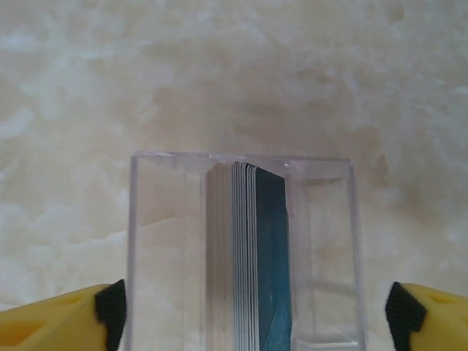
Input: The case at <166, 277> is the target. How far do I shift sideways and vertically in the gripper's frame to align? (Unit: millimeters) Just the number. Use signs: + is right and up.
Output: [-51, -58]
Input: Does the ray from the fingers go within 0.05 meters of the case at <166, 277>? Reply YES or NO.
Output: NO
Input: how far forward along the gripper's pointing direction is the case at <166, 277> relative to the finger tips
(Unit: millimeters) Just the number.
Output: 71
